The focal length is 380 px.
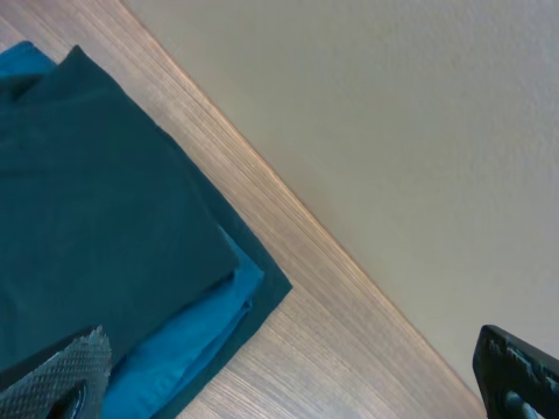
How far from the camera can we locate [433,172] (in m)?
0.393

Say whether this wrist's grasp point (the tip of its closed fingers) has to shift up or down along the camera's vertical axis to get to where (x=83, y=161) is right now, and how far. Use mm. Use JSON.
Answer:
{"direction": "up", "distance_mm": 64}

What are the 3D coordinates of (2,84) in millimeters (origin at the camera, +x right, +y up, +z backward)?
(-179, 81, -250)

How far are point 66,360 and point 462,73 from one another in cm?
33.9

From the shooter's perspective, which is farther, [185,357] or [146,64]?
[146,64]

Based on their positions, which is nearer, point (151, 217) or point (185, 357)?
point (151, 217)

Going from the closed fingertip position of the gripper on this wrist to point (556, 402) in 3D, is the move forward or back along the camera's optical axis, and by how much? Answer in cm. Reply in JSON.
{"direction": "back", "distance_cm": 3.0}

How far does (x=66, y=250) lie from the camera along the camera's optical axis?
8.67 inches

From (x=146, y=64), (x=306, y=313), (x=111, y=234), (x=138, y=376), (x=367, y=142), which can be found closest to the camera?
(x=111, y=234)

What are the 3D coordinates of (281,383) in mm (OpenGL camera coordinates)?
(2, -204, -442)

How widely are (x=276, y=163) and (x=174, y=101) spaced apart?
0.492 feet

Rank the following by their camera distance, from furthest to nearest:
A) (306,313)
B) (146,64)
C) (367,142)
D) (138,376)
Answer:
(306,313)
(146,64)
(367,142)
(138,376)

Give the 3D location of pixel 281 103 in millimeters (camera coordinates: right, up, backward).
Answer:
(3, 123, -437)

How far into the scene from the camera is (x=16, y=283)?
0.203 meters

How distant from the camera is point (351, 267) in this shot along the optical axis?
567 millimetres

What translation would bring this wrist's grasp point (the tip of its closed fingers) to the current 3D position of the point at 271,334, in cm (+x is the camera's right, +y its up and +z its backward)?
(-1.2, -11.6, -35.9)

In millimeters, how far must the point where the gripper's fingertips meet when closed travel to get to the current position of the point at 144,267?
172

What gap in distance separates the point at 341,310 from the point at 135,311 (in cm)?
35.2

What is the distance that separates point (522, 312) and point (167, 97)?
517mm

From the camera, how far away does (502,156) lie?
0.340m

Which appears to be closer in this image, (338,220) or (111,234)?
(111,234)

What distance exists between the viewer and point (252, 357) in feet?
1.413

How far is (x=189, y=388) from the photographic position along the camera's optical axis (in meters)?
0.321

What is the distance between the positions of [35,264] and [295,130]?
31.4cm

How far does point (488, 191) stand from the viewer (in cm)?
37.2

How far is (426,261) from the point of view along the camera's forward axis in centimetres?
49.1

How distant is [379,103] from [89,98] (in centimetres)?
25.6
